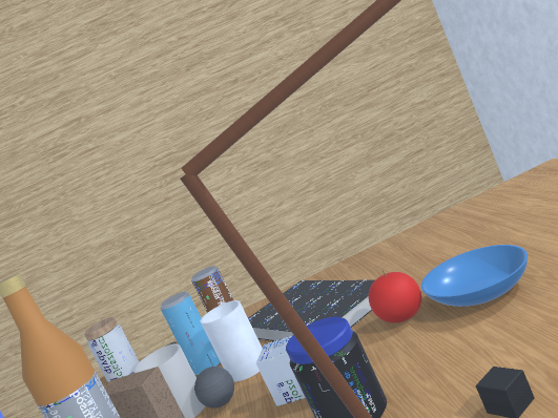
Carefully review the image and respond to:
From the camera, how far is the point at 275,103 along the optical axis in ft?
1.407

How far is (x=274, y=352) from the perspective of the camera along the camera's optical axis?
2.547 ft

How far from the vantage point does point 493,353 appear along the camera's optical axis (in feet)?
2.245

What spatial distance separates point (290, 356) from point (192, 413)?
277 millimetres

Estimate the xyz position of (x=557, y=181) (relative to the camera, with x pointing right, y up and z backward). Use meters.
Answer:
(0.522, 0.053, -1.140)

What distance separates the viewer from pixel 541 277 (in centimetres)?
80.5

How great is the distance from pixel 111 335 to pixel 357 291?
18.88 inches

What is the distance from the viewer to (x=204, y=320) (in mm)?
928

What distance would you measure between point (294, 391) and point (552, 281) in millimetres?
359

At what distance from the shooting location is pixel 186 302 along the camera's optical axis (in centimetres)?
97.4

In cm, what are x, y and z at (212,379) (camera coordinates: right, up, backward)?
(-9.2, -23.6, -83.0)

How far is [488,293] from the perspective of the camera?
76.7cm

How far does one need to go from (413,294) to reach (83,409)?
17.76 inches

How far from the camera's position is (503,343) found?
69.3 cm

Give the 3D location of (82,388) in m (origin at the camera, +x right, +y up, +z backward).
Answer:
(-0.233, -0.212, -0.708)

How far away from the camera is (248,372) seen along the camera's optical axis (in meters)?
0.903

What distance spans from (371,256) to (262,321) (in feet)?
0.925
